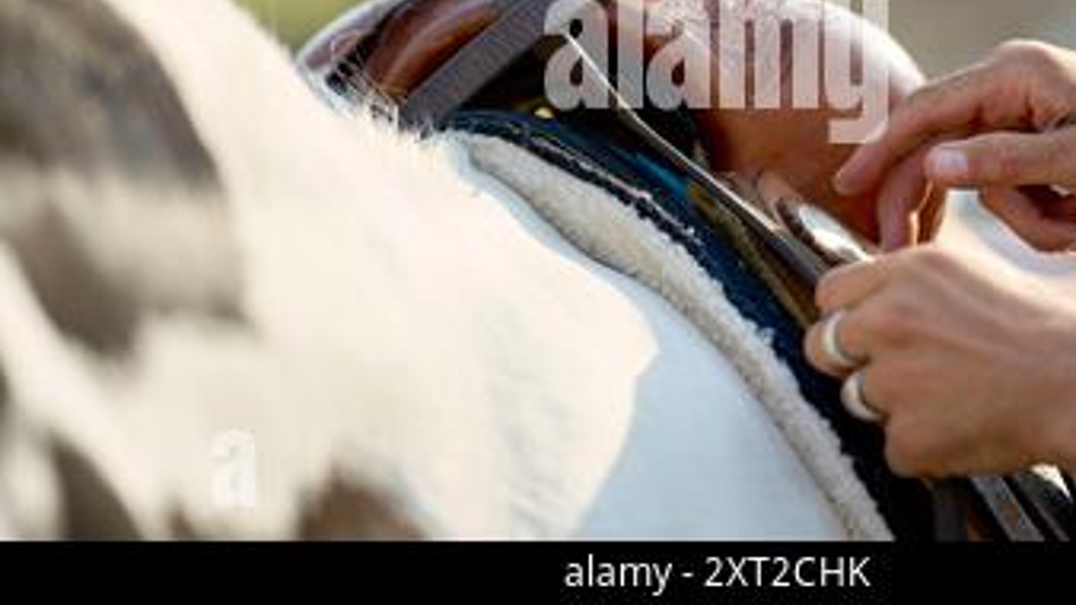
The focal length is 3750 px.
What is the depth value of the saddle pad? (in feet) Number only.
5.2

